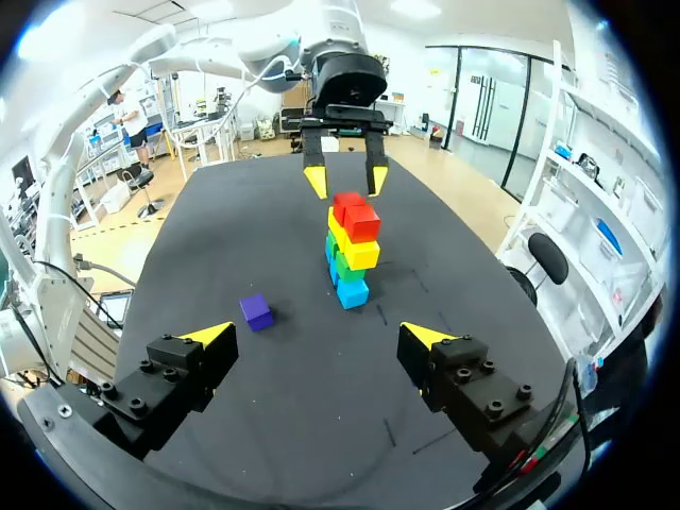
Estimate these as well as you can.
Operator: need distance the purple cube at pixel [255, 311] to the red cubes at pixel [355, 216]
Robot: about 0.15 meters
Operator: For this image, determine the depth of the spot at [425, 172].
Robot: about 2.60 meters
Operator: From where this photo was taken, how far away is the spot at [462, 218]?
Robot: about 1.86 meters
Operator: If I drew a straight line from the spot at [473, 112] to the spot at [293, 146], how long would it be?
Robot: about 3.28 meters
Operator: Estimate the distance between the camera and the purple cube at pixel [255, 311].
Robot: about 0.24 meters
